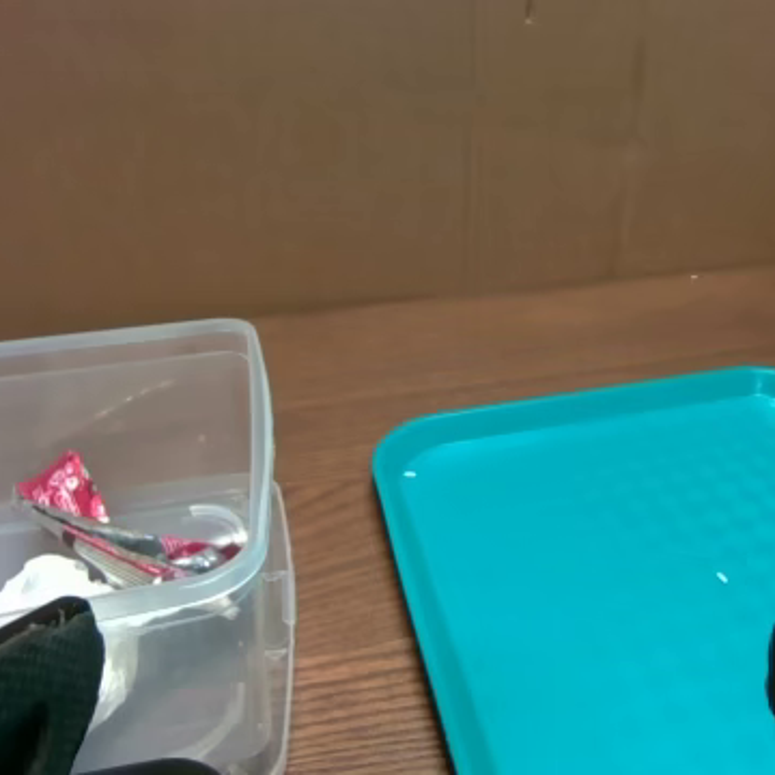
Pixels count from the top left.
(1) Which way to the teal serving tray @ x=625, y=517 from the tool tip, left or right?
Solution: right
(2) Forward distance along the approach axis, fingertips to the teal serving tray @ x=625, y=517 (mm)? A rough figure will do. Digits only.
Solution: 228
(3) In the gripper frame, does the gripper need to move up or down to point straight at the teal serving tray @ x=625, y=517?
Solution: down
